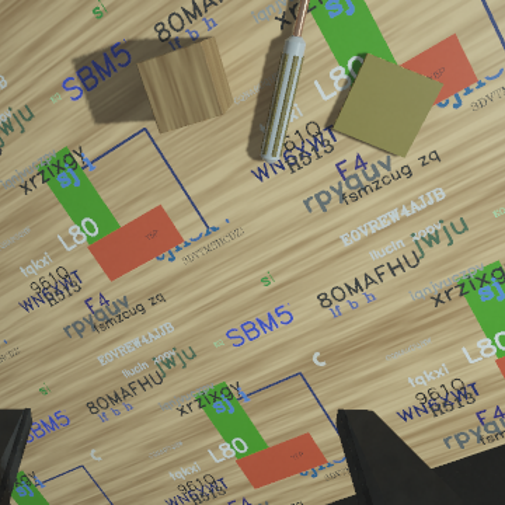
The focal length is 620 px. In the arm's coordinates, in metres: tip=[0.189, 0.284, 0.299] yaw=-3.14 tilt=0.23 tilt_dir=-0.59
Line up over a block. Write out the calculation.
Block: pixel (185, 86)
Going straight down, the gripper lands at: (268, 148)
Error right in the picture ≈ -0.044 m
Error up in the picture ≈ 0.039 m
Picture right, in the arm's axes = (cos(yaw), sin(yaw)) = (cos(-3.14), sin(-3.14)) = (-1.000, -0.002)
Picture up, in the arm's axes = (-sin(yaw), cos(yaw)) = (0.002, -1.000)
Move = error right × picture right + error up × picture up = -0.044 × (-1.000, -0.002) + 0.039 × (0.002, -1.000) = (0.044, -0.039) m
Goal = tip + move = (0.189, 0.284) + (0.044, -0.039) = (0.233, 0.245) m
Distance to move = √(0.044² + (-0.039)²) = 0.059 m
Lined up before moving (within 0.02 m)? 0.059 ≥ 0.02, so no
